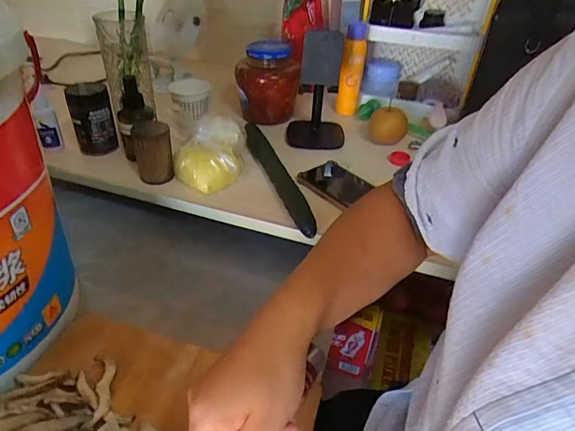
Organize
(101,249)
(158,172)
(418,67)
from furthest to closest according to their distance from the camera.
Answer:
(418,67)
(158,172)
(101,249)

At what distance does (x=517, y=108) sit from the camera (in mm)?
247

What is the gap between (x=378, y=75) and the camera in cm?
92.7

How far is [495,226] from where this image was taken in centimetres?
22.9

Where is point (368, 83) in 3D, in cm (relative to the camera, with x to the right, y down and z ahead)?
(17.4, -28.6, 90.4)

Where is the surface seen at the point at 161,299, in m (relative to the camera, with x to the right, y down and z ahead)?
(-0.169, 0.112, 0.550)

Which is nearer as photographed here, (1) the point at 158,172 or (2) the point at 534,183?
(2) the point at 534,183

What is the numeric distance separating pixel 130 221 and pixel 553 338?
599mm

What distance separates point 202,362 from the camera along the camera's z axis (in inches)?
17.27

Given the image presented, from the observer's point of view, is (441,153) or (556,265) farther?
(441,153)

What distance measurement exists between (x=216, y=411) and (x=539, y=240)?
20.2cm

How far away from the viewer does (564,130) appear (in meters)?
0.202

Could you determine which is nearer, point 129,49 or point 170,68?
point 129,49

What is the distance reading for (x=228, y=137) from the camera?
0.653 metres

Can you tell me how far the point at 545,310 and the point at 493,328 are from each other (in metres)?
0.046

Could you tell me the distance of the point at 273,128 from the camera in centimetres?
81.9

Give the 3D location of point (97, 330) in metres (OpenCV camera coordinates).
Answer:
(-0.215, 0.129, 0.460)

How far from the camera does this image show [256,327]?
0.918 feet

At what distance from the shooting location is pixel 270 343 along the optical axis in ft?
0.860

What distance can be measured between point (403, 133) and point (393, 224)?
0.442 meters

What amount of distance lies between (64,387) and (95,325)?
8.0cm

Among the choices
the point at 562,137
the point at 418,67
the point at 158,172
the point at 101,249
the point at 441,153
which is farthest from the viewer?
the point at 418,67

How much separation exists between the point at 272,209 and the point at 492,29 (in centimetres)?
46.8
